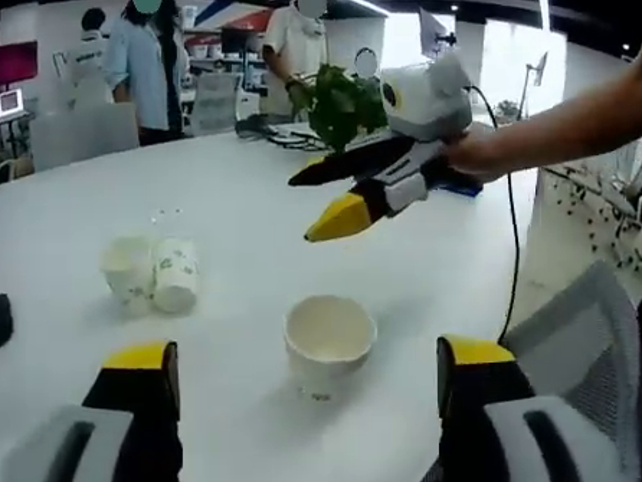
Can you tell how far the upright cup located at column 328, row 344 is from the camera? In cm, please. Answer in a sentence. The scene depth at the upright cup located at column 328, row 344 is 25.9 centimeters.
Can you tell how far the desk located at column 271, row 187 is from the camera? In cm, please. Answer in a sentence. The scene depth at the desk located at column 271, row 187 is 73.0 centimeters.
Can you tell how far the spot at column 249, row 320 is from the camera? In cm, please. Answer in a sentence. The scene depth at the spot at column 249, row 320 is 36.6 centimeters.
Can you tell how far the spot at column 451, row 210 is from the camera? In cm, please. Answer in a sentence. The scene depth at the spot at column 451, row 210 is 70.5 centimeters.
